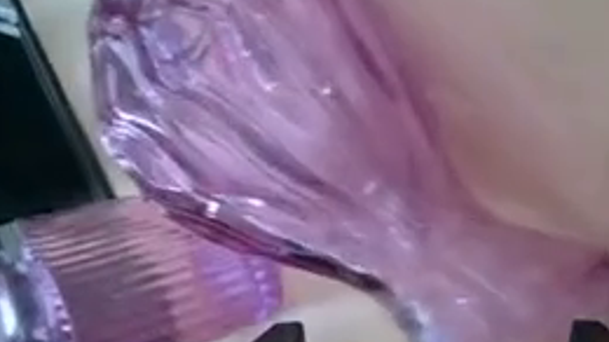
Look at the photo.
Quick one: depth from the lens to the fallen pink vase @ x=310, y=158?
It's about 0.135 metres away.
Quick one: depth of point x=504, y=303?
It's about 0.118 metres away.
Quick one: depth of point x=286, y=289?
It's about 0.258 metres away.
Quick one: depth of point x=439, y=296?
It's about 0.120 metres away.
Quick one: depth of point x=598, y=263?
It's about 0.126 metres away.
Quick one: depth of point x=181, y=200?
It's about 0.147 metres away.
